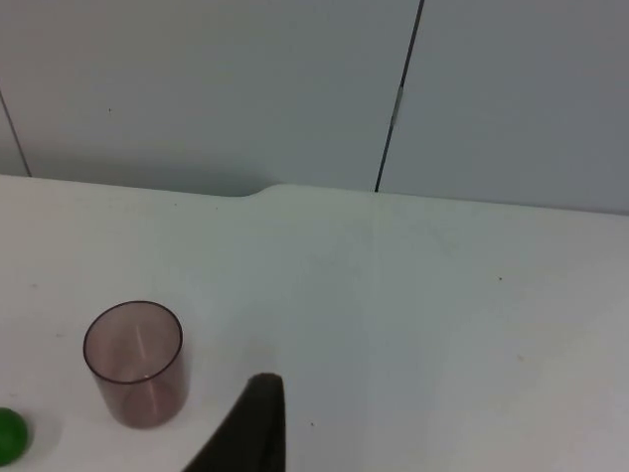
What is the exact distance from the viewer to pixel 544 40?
1.848ft

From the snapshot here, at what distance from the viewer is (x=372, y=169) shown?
69.2 centimetres

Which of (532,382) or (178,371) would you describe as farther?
(532,382)

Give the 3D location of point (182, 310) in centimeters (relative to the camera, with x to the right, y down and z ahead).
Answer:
(-12.7, 7.2, 58.3)

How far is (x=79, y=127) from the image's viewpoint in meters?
0.664

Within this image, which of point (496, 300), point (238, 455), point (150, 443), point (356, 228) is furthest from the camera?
point (356, 228)

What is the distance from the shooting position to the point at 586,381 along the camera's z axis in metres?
0.570

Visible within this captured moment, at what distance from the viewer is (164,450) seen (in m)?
0.489

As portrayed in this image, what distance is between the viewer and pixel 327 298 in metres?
0.609

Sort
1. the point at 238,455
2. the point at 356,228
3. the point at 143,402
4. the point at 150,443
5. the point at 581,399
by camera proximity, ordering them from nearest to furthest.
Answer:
the point at 238,455, the point at 143,402, the point at 150,443, the point at 581,399, the point at 356,228

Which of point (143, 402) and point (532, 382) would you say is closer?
point (143, 402)

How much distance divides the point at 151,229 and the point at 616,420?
49.0cm

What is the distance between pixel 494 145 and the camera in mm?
661

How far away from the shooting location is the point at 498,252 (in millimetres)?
673

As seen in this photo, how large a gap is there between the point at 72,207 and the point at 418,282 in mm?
382

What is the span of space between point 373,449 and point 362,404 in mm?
41

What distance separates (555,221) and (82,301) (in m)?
0.528

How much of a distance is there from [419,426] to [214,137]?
368 mm

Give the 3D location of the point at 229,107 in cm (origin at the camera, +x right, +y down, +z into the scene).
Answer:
(-8.9, -13.3, 63.5)

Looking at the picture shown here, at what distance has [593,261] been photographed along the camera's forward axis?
0.678m

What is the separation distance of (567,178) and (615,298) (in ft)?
0.471

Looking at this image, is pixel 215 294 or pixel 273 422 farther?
pixel 215 294

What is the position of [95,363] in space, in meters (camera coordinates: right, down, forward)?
(-0.161, 0.094, 0.446)
